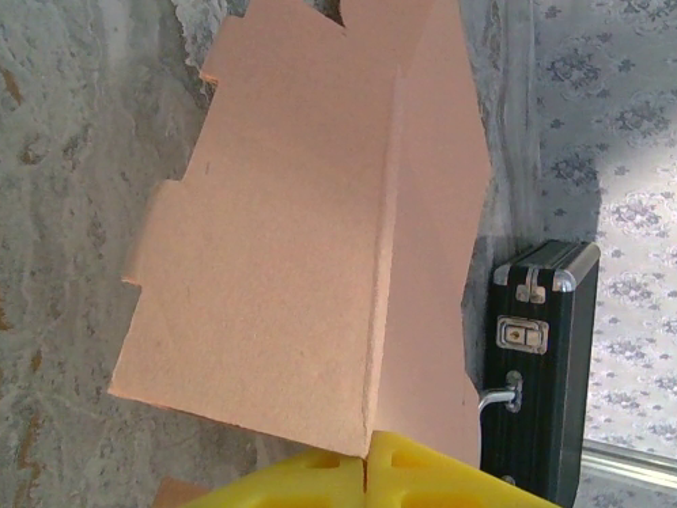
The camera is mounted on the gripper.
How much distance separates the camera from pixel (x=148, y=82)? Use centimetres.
About 14.3 cm
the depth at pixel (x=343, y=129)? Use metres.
About 0.113 m
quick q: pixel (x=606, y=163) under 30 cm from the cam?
No
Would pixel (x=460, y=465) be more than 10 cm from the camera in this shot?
No
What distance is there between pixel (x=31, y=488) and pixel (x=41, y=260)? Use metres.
About 0.053 m
